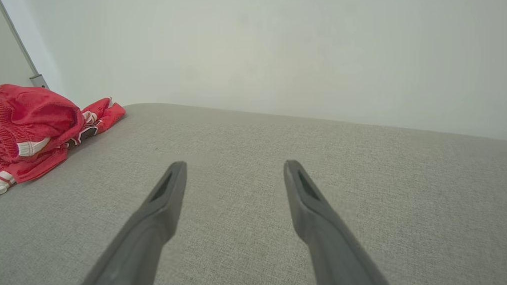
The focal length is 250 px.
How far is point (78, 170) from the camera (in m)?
0.345
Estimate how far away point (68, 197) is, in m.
0.299
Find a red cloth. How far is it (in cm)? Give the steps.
Location: (37, 120)
Edges: (15, 179), (43, 88)
Apparent size = √((43 - 15)² + (179 - 88)²) = 95 px
Real size ≈ 13.7 cm
Depth = focal length · real size / apparent size = 250 · 13.7 / 95 = 36.1 cm
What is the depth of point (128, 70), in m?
0.746
